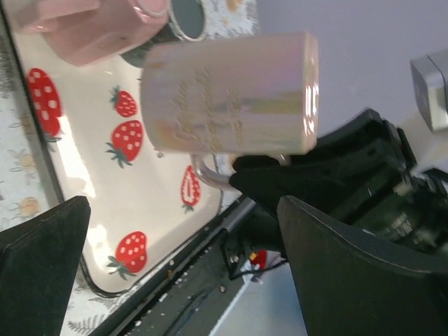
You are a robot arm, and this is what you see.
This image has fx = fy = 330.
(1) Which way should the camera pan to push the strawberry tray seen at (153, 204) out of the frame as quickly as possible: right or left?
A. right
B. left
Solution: A
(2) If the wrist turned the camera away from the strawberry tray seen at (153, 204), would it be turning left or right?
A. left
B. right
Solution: B
